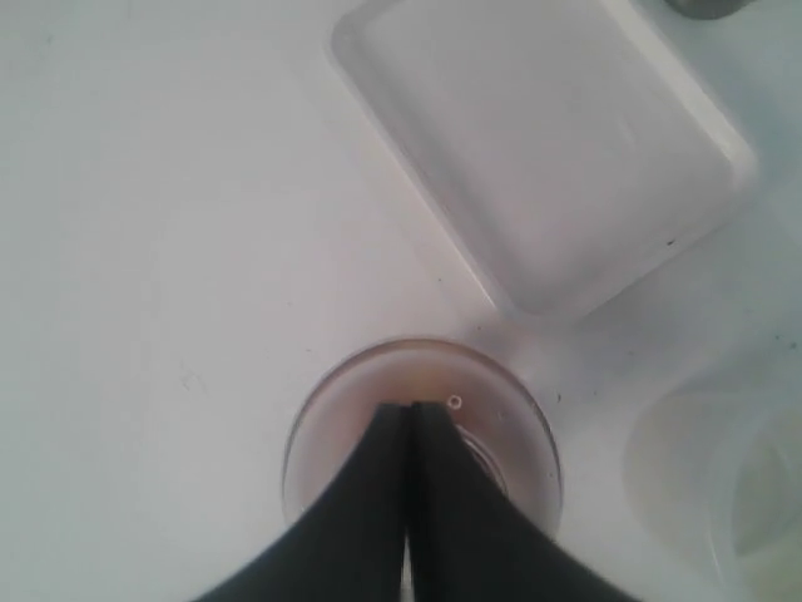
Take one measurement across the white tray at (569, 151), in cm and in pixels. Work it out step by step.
Physical size ≈ 16.9 cm
Edge pixels: (424, 192), (660, 37)
Size in pixels = √((660 - 424)² + (192 - 37)²) = 282 px
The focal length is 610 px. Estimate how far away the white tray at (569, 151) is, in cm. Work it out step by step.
Distance from the camera = focal length × physical size / size in pixels = 610 × 16.9 / 282 = 36.6 cm
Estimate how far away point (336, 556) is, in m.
0.068
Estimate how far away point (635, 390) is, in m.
0.347
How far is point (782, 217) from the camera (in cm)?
35.8
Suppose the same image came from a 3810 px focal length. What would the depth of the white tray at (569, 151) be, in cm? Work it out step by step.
Distance from the camera = focal length × physical size / size in pixels = 3810 × 16.9 / 282 = 228.3 cm
